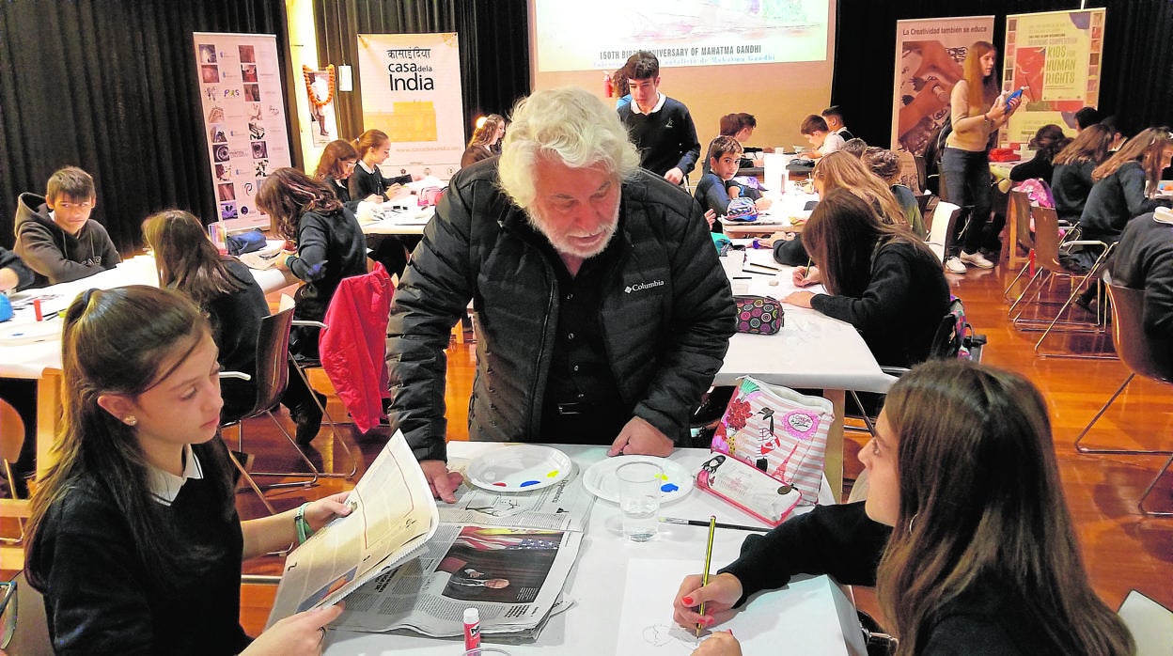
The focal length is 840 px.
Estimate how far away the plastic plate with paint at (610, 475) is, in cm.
168.2
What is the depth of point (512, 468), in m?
1.748
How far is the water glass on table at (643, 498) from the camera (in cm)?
155.5
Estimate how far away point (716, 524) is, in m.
1.538
